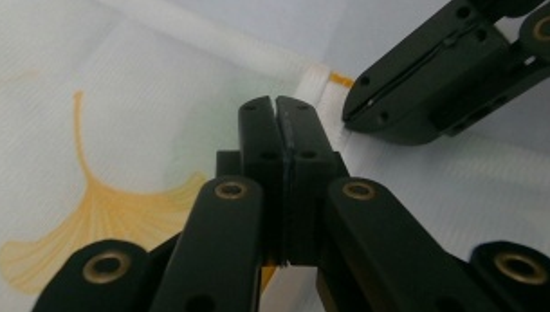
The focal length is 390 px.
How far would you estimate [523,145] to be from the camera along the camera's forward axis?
0.382ft

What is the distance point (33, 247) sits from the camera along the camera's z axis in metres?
0.100

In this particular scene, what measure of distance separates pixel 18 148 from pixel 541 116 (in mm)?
153

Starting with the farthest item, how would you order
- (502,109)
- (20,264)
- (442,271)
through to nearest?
(502,109) → (20,264) → (442,271)

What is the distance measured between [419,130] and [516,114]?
0.127 feet

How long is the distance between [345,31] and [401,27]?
0.061 ft

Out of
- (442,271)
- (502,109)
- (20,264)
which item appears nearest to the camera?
(442,271)

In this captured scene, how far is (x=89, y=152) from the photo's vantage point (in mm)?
109

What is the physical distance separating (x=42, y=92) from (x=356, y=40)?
101mm

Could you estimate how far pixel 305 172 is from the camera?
74mm

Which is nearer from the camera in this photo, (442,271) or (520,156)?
(442,271)

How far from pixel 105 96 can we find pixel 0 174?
3.6cm

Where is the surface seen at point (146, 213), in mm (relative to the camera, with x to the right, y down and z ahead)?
(-35, 16, 104)

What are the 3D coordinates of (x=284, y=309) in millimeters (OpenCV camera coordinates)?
(2, 38, 100)

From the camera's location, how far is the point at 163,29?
0.125 metres

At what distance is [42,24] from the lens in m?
0.123

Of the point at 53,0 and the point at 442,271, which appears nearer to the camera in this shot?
the point at 442,271

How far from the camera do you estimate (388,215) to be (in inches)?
2.49

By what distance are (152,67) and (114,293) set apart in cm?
8.5

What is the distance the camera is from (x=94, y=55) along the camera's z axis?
0.392 ft

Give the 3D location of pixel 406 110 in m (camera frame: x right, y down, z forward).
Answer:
(0.031, -0.011, 0.095)

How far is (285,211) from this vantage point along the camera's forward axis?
7.5 centimetres

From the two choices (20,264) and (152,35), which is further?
(152,35)
